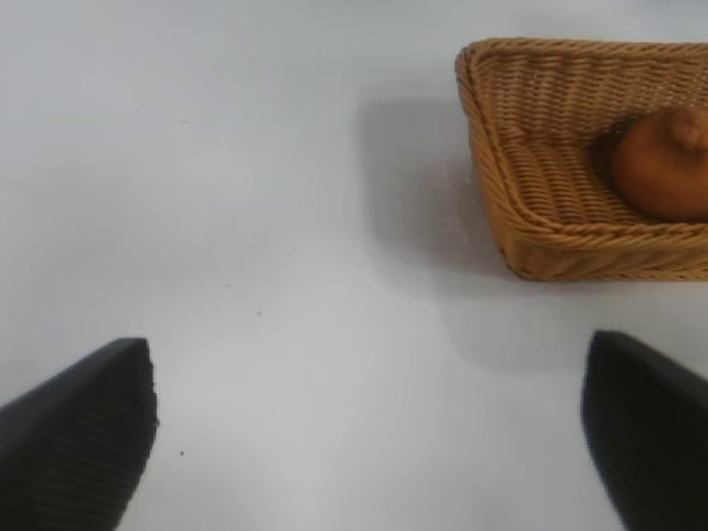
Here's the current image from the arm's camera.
The extra depth of the surface at [213, 76] over the surface at [219, 449] is 18.6 centimeters.
The extra depth of the surface at [53, 4] over the surface at [485, 343] is 16.6 centimeters.
The extra depth of the surface at [377, 104] over the surface at [364, 444] is 17.6 centimeters.
The distance between the camera and the surface at [665, 96] comes out to 52.0 centimeters.
The surface at [213, 76] and the surface at [53, 4] sit about 16.9 centimeters from each other.
The surface at [665, 96] and the surface at [219, 449] are 42.7 centimeters apart.
